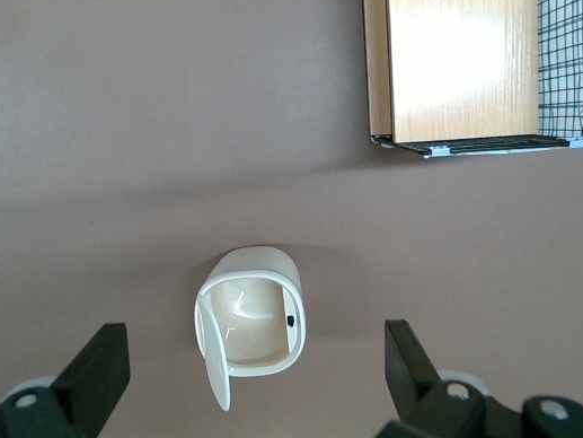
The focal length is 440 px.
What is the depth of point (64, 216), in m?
0.65
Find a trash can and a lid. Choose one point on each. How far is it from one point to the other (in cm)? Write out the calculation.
Trash can: pixel (249, 303), depth ≈ 52.4 cm
Lid: pixel (217, 361), depth ≈ 48.8 cm
Difference across the image ≈ 6.5 cm
Depth difference = 52.4 − 48.8 = 3.6 cm
Straight-line distance = √(difference across the image² + depth difference²) = √(6.5² + 3.6²) = 7.4 cm
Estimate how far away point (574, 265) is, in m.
0.65
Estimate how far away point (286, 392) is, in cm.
67.7
